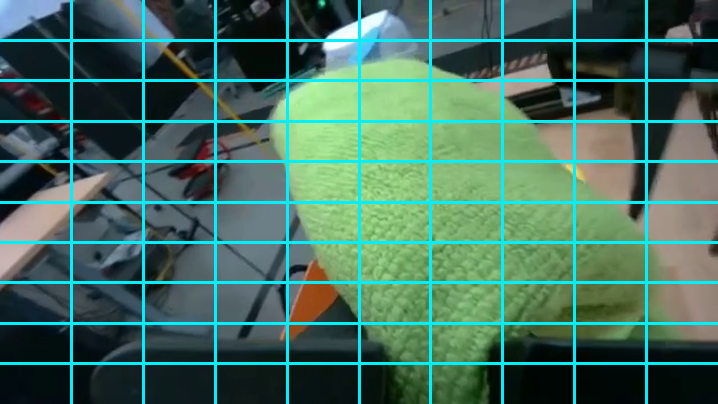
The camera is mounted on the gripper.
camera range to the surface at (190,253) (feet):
8.8
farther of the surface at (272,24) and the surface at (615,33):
surface at (272,24)
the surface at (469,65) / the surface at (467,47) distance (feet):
1.0
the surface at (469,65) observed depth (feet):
9.5
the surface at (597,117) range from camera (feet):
1.8
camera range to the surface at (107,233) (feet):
10.5
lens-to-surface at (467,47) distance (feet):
10.1
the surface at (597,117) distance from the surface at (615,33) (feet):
1.4
